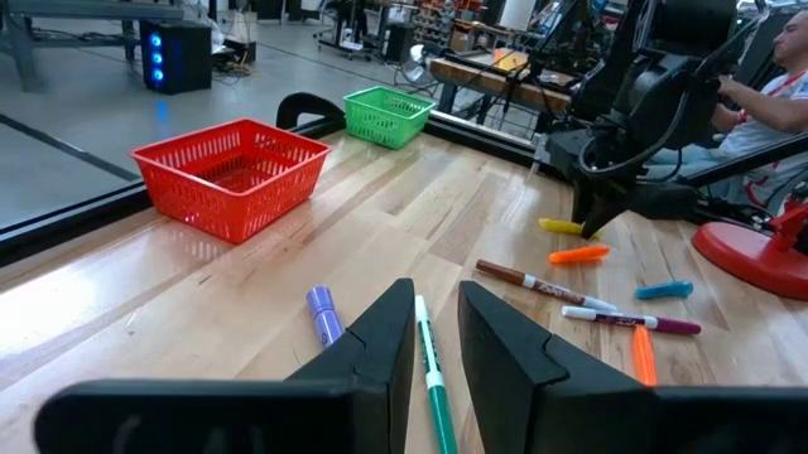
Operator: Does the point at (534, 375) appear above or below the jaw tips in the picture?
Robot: below
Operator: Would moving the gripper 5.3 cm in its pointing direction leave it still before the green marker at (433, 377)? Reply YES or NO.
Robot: YES
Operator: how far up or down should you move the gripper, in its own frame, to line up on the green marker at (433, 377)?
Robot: down: 12.3 cm
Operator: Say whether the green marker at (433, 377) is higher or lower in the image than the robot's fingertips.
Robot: lower
